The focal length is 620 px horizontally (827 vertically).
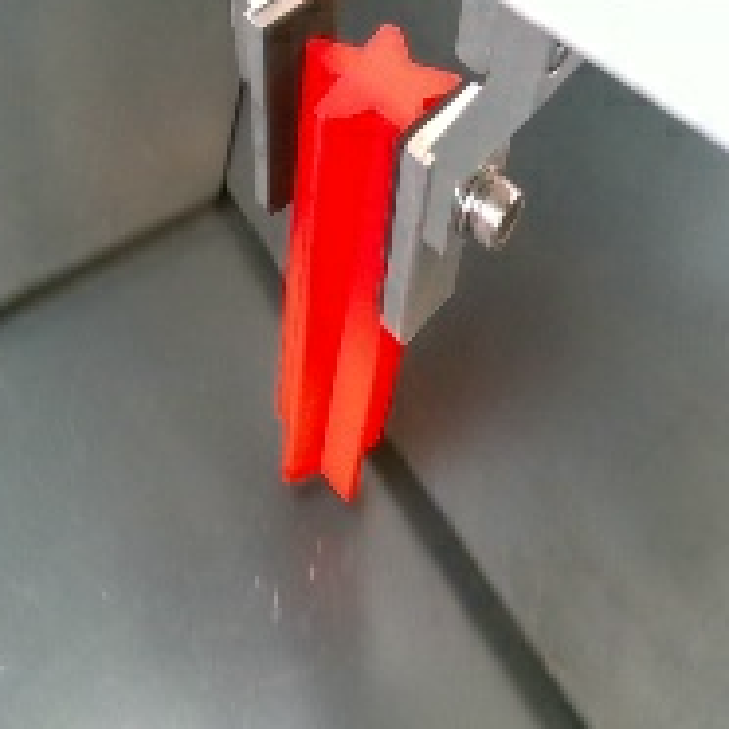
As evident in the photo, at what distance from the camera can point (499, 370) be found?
0.197 metres

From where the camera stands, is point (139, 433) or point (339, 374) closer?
point (339, 374)

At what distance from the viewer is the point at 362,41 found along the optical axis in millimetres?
241

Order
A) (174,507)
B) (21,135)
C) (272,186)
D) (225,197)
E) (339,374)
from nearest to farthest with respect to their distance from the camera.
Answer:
(272,186) → (339,374) → (174,507) → (21,135) → (225,197)

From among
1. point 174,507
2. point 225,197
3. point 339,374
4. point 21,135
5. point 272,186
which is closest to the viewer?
point 272,186

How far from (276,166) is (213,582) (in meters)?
0.102

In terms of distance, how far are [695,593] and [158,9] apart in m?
0.245

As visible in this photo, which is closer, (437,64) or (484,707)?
(484,707)

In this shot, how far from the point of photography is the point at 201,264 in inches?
10.16

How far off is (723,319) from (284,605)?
0.138 metres

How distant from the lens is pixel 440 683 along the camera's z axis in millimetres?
185

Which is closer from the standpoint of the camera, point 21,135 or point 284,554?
point 284,554

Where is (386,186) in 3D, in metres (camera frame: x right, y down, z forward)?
(0.005, -0.030, 0.139)

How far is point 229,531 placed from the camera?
7.89 inches

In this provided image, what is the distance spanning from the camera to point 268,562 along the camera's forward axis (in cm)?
19.7

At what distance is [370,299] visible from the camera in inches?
6.20

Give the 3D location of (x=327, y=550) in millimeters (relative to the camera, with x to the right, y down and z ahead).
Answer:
(-13, 46, 202)

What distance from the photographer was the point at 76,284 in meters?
0.245

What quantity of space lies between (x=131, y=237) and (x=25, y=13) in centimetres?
7.4

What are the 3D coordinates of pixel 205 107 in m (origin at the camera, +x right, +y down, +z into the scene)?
(-0.069, -0.084, 0.261)

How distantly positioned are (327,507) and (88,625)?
3.17 inches

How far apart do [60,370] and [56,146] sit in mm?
67

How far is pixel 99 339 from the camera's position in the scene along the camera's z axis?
0.765 feet
